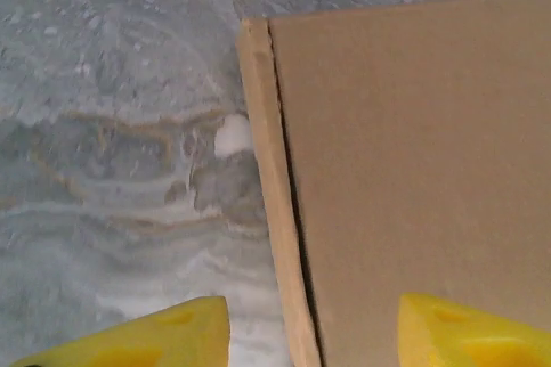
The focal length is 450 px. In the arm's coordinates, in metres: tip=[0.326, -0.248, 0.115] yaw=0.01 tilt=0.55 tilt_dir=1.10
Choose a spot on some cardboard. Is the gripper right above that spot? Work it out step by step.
Cardboard: at (462, 151)
Where the gripper would land: (245, 241)
Error right in the picture ≈ 0.074 m
Error up in the picture ≈ 0.037 m
Picture right, in the arm's axes = (cos(yaw), sin(yaw)) = (cos(0.01), sin(0.01)) = (1.000, 0.010)
Picture up, in the arm's axes = (-sin(yaw), cos(yaw)) = (-0.010, 1.000)
Move = error right × picture right + error up × picture up = 0.074 × (1.000, 0.010) + 0.037 × (-0.010, 1.000) = (0.074, 0.038) m
Goal = tip + move = (0.326, -0.248) + (0.074, 0.038) = (0.400, -0.210) m
Length of the move = √(0.074² + 0.038²) = 0.083 m
Lined up (within 0.02 m)? 0.083 ≥ 0.02, so no
